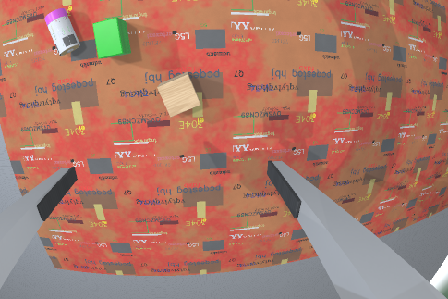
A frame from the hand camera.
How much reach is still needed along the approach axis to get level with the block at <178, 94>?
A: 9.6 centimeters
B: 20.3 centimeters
B: 20.3 centimeters
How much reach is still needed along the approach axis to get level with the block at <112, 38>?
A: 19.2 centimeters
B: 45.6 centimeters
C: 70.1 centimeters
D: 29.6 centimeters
A: 19.2 centimeters
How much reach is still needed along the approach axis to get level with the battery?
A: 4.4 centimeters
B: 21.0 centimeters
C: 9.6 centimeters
B: 21.0 centimeters
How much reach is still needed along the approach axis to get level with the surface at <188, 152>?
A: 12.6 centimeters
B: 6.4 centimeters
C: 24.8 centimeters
C: 24.8 centimeters
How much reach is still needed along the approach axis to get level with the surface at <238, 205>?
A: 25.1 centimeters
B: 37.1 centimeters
A: 25.1 centimeters
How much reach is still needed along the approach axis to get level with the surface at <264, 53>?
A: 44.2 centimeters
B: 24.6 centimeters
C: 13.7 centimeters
B: 24.6 centimeters
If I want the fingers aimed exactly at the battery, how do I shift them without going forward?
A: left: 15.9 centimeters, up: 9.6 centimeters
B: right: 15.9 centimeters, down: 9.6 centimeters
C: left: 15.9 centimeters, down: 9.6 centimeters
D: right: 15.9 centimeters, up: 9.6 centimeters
A: left: 15.9 centimeters, up: 9.6 centimeters
